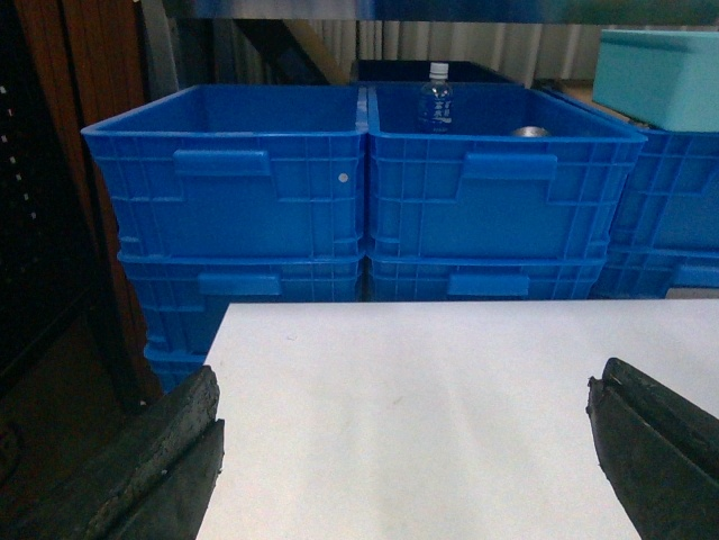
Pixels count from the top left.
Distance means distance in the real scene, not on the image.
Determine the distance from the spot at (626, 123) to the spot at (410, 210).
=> around 28.7 centimeters
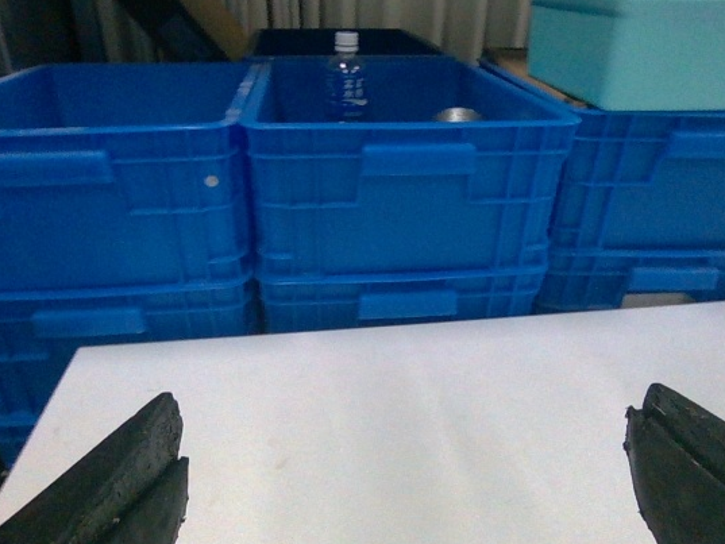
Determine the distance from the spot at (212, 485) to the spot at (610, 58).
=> around 51.5 centimeters
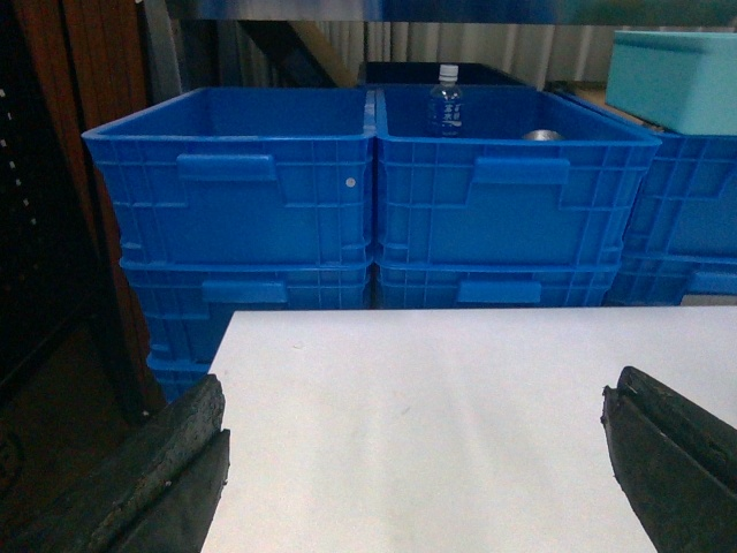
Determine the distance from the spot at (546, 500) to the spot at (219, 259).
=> around 43.1 centimeters
